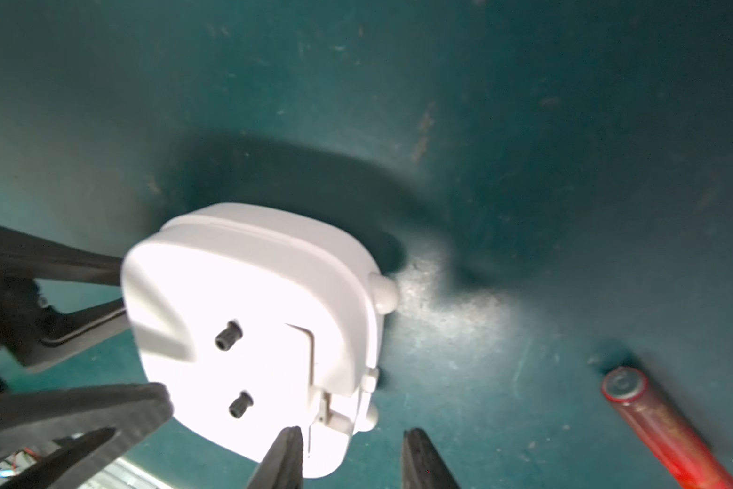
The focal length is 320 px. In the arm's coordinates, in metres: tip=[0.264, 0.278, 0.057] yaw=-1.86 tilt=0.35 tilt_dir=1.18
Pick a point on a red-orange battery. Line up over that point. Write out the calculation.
Red-orange battery: at (668, 435)
Going straight down, the gripper lands at: (376, 389)
Error right in the image ≈ 0.092 m
Error up in the image ≈ -0.002 m
Image right, in the arm's axes = (cos(yaw), sin(yaw)) = (cos(-1.86), sin(-1.86)) = (-0.285, -0.958)
Image up, in the arm's axes = (-sin(yaw), cos(yaw)) = (0.958, -0.285)
Move = error right × image right + error up × image up = 0.092 × (-0.285, -0.958) + (-0.002) × (0.958, -0.285) = (-0.028, -0.088) m
Target = tip + move = (0.264, 0.278) + (-0.028, -0.088) = (0.236, 0.190) m
Length of the move = √((-0.028)² + (-0.088)²) = 0.092 m
Already lined up (within 0.02 m)? 0.092 ≥ 0.02, so no
